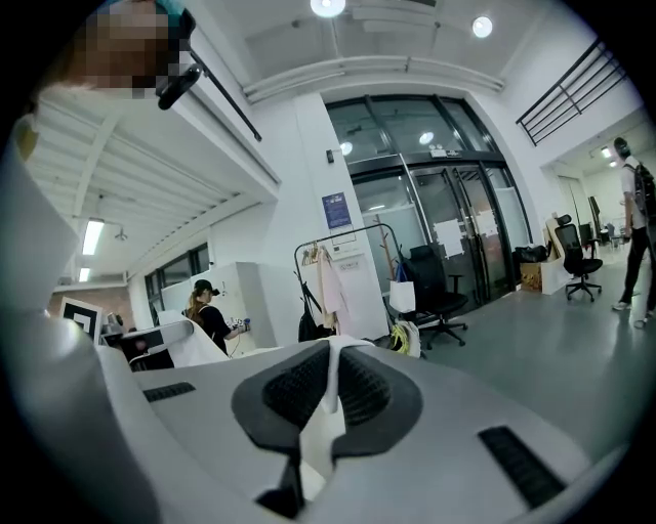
Judging by eye, the surface at 405,253 is 7.2 feet from the camera.
Measured from the camera, the surface at 363,266 is 6.4 feet away.
Seen from the camera, the clothes rack seen at 338,243 lies at a depth of 6.4 feet.
Compared with the surface at 461,355, the black office chair seen at 440,288 is farther from the lens by 2.6 feet.
Of the surface at 450,343 and the surface at 436,254, the camera is closer to the surface at 450,343.
Measured point to point, the clothes rack seen at 338,243 and the surface at 358,172 are 4.0 feet apart.
The vector from the surface at 450,343 to the black office chair seen at 440,288 has a length of 2.7 feet.
The surface at 357,214 lies at roughly 6.3 feet from the camera.
